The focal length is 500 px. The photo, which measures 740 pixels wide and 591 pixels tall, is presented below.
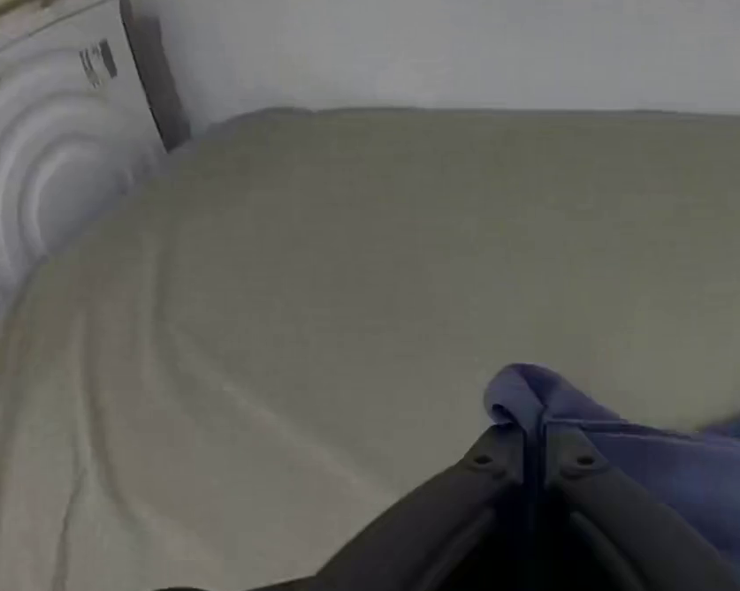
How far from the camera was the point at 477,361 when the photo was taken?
36.8 cm

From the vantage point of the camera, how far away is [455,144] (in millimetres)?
676

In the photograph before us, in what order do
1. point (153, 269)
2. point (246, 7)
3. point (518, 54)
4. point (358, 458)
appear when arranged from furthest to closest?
point (246, 7)
point (518, 54)
point (153, 269)
point (358, 458)

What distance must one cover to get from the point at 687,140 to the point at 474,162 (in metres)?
0.298

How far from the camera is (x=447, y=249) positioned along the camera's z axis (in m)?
0.485

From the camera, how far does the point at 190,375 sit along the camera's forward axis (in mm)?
436

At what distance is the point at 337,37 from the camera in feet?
2.753

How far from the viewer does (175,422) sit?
1.310 ft

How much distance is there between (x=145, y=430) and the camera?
1.314ft

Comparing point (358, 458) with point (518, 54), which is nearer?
point (358, 458)

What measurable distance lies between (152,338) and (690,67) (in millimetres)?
825

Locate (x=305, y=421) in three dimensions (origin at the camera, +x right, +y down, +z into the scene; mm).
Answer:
(-50, 92, 368)

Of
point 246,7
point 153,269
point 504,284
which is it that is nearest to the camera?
point 504,284

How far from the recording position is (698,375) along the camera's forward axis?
295 mm

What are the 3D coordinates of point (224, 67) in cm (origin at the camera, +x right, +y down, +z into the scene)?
(-33.6, -45.9, 98.6)

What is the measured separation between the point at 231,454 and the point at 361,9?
740 millimetres

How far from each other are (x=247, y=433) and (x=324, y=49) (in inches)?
29.01

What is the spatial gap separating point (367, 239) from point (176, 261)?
0.242 metres

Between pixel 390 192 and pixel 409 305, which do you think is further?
pixel 390 192

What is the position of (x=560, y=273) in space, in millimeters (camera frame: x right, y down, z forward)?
(165, -18, 417)

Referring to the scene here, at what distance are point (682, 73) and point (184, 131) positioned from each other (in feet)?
3.563

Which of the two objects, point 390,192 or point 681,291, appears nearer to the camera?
point 681,291

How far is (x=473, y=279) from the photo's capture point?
1.446 ft
